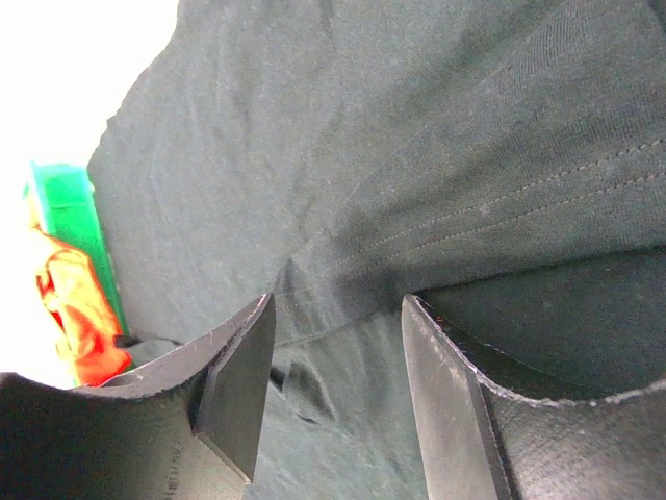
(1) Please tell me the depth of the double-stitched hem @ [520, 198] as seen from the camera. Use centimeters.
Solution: 11.2 cm, roughly.
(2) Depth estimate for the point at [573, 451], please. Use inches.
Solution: That's 1.8 in.
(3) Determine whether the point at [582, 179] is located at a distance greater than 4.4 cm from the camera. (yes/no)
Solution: yes
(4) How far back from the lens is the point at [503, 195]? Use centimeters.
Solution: 11.6 cm from the camera.
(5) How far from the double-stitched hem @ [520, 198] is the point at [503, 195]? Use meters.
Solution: About 0.006 m apart.
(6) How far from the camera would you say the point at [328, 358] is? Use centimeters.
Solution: I'd estimate 20.1 cm.
